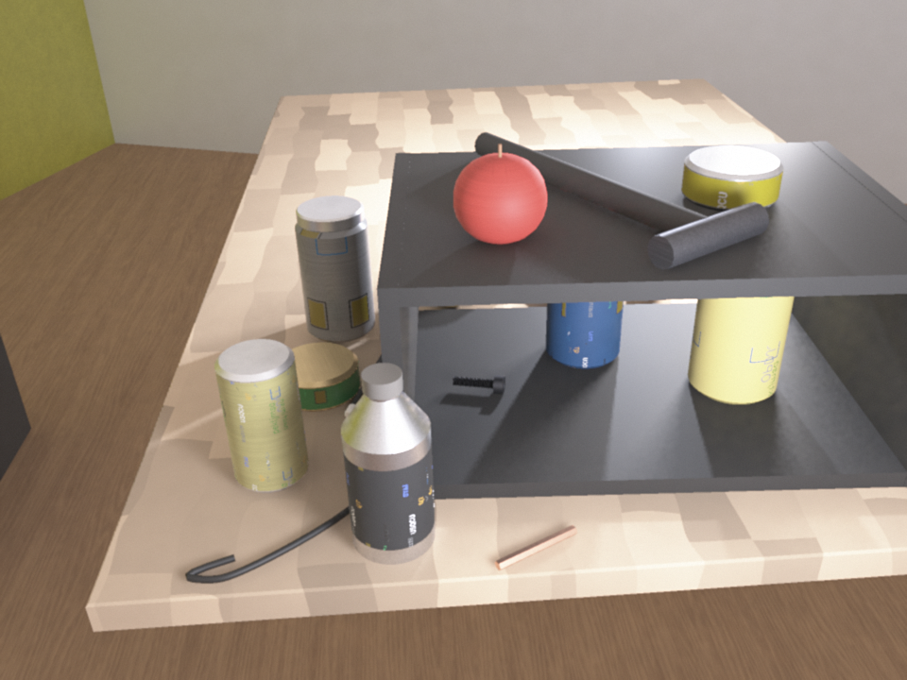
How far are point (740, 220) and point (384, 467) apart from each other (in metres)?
0.338

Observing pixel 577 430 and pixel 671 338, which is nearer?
pixel 577 430

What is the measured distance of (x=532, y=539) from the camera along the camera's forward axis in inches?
28.02

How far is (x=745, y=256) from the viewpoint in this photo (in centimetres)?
68.8

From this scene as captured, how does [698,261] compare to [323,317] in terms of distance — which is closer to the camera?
[698,261]

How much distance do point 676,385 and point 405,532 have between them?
1.115 ft

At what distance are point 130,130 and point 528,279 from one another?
449.1 centimetres

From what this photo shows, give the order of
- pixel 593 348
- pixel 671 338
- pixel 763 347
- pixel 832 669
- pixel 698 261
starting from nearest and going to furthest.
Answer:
pixel 698 261, pixel 763 347, pixel 593 348, pixel 671 338, pixel 832 669

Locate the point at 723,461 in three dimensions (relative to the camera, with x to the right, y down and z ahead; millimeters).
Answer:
(236, 106, 768)

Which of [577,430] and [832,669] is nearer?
[577,430]

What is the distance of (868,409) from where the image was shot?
0.816 meters

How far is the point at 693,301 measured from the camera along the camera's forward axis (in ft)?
3.475

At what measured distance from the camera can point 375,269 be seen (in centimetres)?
115.8

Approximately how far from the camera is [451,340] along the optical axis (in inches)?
37.83

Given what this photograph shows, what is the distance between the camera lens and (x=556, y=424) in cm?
82.1

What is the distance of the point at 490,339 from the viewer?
960 mm

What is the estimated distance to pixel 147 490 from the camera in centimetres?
77.7

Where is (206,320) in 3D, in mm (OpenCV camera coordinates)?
(-294, -23, 1047)

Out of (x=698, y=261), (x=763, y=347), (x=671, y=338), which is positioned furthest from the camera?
(x=671, y=338)

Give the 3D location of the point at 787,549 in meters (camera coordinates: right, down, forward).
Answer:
(0.264, 0.166, 0.696)

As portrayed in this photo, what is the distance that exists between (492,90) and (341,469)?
1.336 metres

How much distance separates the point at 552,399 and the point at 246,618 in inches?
13.77

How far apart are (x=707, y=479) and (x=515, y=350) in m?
0.264
